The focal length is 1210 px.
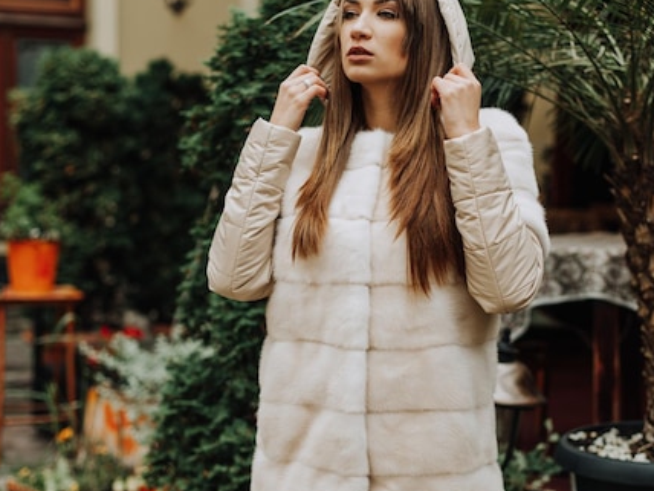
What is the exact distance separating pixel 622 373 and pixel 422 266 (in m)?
3.39

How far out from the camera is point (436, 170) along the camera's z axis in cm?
237

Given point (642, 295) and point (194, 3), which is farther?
point (194, 3)

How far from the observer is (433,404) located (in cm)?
233

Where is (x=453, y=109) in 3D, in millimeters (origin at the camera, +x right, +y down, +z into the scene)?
(239, -258, 2295)

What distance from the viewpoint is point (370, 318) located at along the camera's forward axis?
91.6 inches

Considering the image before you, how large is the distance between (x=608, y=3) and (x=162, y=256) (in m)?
5.27

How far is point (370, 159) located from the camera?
246cm

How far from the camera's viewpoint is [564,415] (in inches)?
251

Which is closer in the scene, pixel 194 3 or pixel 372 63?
pixel 372 63

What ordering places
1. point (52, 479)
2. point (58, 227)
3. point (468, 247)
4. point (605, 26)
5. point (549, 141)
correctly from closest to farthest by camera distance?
point (468, 247)
point (605, 26)
point (52, 479)
point (58, 227)
point (549, 141)

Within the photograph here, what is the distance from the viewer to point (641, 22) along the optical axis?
3420 mm

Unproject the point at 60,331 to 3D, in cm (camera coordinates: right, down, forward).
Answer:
(-155, 50, 714)

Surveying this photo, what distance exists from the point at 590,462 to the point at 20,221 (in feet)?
13.5

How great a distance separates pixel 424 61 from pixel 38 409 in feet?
17.1

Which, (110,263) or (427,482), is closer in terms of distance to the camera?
(427,482)

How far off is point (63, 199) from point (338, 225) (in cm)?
552

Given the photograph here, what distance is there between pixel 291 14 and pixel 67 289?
3.05m

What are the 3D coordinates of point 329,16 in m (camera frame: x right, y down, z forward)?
(0.00, -0.49, 2.57)

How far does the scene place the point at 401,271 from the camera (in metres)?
2.32

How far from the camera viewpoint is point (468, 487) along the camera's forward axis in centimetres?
235

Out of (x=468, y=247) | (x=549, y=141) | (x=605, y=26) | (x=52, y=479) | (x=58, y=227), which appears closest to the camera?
(x=468, y=247)

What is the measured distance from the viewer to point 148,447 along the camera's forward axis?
493 cm
